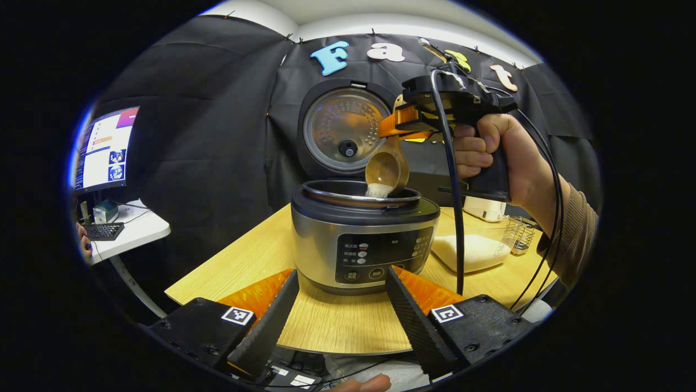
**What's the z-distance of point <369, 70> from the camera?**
In camera coordinates, point <369, 70> has a depth of 70.1 cm.

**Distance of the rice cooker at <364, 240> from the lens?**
The camera is separated from the rice cooker at <364, 240> by 17.1 cm.

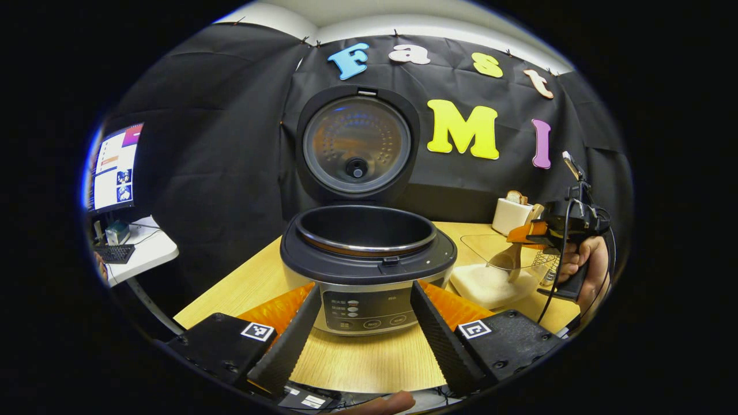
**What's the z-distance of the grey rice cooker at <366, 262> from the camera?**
In camera coordinates, the grey rice cooker at <366, 262> has a depth of 15.3 cm.

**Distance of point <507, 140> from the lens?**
The camera is separated from point <507, 140> by 57.3 cm.

